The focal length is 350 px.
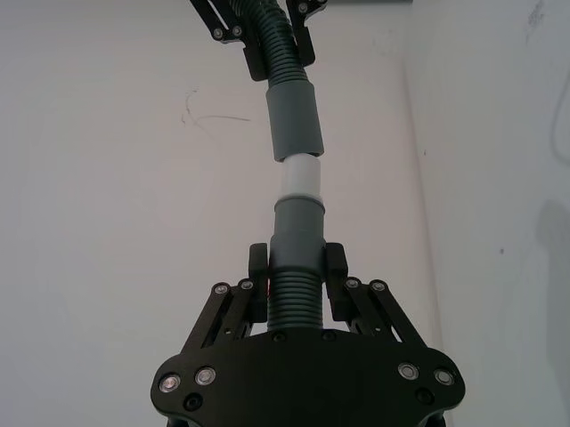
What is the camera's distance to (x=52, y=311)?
0.457 m

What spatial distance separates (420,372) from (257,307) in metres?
0.070

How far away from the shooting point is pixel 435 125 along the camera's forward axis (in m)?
0.429

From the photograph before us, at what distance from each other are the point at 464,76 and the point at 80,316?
0.534 metres

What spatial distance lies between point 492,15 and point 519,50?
7.3 centimetres

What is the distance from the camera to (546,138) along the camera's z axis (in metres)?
0.206

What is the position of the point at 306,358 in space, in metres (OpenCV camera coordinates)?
(0.007, 0.044, 0.106)

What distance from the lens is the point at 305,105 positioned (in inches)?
7.43

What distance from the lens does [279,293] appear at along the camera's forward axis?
15.5 centimetres

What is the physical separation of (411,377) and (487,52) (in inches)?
12.04

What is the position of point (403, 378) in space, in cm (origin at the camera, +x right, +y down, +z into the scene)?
(3.4, 4.7, 9.9)

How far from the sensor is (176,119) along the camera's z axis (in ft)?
1.803

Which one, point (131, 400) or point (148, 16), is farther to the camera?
point (148, 16)

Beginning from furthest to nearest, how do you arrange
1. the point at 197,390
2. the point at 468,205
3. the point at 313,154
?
the point at 468,205
the point at 313,154
the point at 197,390

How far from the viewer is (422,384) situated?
0.098 meters

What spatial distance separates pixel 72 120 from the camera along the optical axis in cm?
54.3

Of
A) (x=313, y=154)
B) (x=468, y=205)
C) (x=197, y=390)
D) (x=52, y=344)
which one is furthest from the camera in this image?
(x=52, y=344)

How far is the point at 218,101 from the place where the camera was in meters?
0.562

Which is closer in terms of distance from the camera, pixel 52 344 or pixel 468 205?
pixel 468 205

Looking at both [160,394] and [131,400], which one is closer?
[160,394]

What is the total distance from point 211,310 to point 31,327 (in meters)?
0.445

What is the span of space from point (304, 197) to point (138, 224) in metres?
0.389

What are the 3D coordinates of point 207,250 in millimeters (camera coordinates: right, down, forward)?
(-106, 49, 490)
